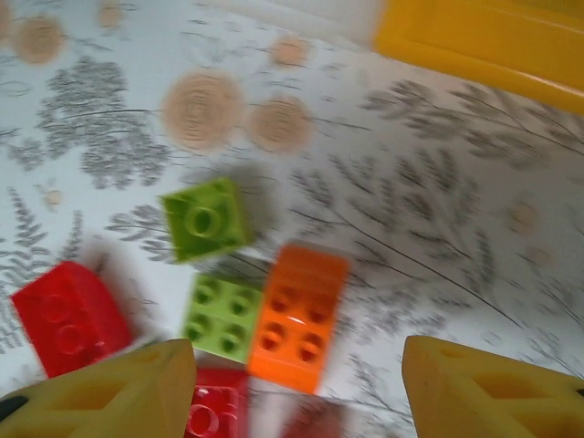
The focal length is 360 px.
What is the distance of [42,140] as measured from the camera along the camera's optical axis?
0.630 feet

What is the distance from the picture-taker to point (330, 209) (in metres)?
0.170

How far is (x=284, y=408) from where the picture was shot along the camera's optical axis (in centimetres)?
16.5

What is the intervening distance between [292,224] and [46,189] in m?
0.135

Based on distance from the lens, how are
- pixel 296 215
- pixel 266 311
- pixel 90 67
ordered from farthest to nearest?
pixel 90 67, pixel 296 215, pixel 266 311

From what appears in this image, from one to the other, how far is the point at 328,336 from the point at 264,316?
2.8cm

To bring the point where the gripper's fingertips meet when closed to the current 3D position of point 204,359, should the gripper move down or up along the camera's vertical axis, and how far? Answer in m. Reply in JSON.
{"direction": "down", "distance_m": 0.032}

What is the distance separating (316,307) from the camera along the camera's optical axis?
14.7 centimetres

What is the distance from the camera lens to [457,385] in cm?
6.5

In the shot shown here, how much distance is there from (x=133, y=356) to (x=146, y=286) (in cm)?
10.6

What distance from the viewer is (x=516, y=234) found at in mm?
158

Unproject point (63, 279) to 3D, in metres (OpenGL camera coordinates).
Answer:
(-0.105, -0.028, -0.160)

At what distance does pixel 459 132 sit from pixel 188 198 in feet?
0.420

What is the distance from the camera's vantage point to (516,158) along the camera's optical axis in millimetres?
161

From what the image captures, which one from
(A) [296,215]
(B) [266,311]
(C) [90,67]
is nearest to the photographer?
(B) [266,311]

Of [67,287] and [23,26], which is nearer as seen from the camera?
[67,287]

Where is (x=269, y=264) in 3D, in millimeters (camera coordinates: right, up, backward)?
(-12, -22, -171)

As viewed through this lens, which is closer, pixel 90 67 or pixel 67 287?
pixel 67 287

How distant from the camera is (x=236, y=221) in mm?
155

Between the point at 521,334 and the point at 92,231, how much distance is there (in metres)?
0.212

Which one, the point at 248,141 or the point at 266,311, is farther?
the point at 248,141

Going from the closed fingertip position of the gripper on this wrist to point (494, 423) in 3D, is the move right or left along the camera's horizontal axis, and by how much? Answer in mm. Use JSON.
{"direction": "right", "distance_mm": 30}

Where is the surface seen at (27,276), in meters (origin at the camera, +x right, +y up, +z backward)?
(-0.142, -0.031, -0.187)

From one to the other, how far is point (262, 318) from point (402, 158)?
97 millimetres

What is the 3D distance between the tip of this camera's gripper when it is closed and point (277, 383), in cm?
7.1

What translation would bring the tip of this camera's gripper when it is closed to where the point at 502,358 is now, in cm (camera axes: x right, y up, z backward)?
(4.3, 0.6, 1.8)

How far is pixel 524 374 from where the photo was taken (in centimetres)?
6.9
